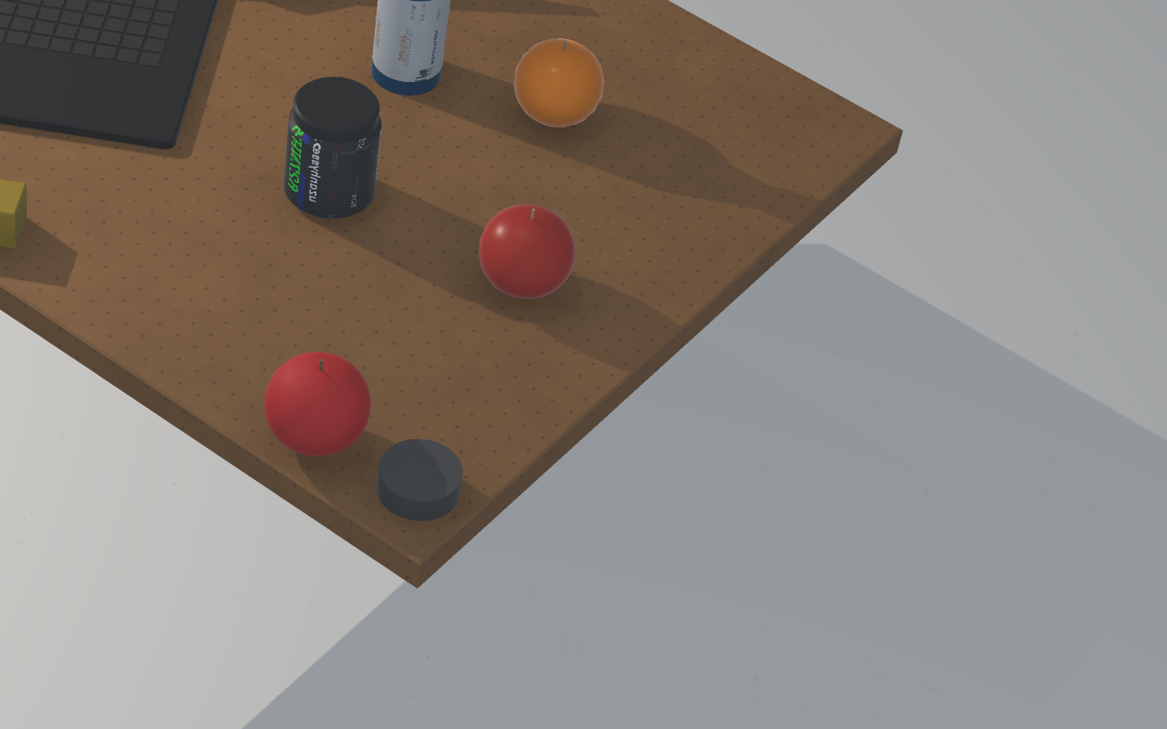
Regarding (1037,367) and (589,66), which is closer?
(589,66)

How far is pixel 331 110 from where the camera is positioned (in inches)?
87.72

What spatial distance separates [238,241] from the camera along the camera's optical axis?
2250mm

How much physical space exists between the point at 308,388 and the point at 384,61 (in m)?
0.439

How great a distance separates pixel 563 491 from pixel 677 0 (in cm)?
91.6

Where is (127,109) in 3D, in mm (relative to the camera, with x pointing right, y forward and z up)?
(-380, 2326, 212)

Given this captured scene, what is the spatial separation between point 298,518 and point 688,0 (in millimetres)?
1078

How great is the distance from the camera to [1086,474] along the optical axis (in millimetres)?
3206

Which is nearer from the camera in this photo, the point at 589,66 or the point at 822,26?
the point at 589,66

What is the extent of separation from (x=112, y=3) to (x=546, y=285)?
1.645ft

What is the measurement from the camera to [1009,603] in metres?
3.051

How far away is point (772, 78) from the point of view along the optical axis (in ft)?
8.154

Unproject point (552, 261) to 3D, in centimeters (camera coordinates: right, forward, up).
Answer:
(-2.4, 220.2, 8.1)

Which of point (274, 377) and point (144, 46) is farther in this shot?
point (144, 46)

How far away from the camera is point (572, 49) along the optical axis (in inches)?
93.11

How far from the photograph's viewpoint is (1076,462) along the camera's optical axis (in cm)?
321.7

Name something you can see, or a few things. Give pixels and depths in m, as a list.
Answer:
- jar (333,148): 2.224 m

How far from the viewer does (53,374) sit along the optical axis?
122.33 inches
